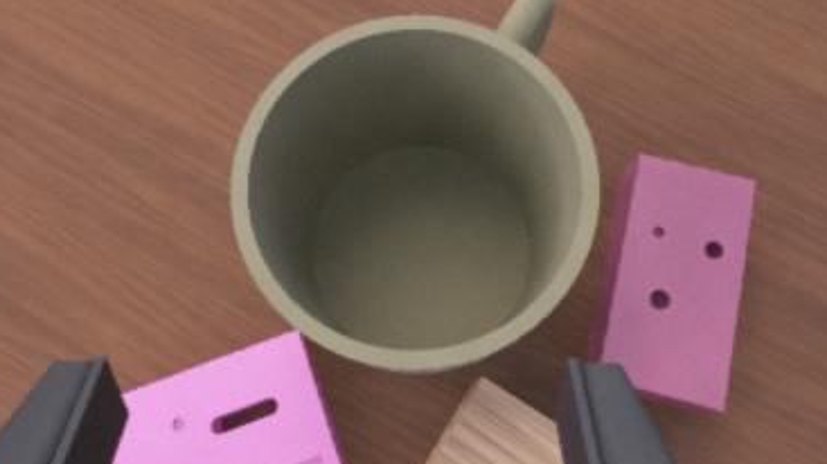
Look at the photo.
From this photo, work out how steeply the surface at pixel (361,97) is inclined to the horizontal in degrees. 89°
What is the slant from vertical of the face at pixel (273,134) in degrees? 1°
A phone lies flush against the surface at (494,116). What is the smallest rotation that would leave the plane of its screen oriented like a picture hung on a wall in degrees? 1°
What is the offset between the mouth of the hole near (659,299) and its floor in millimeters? 11 mm
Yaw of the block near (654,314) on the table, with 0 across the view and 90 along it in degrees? 75°
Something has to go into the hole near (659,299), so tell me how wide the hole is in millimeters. 7 mm
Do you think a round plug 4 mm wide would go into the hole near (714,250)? yes
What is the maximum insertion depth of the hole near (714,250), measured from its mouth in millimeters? 11 mm
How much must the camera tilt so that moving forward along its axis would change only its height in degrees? 13°
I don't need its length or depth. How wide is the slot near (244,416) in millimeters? 6 mm
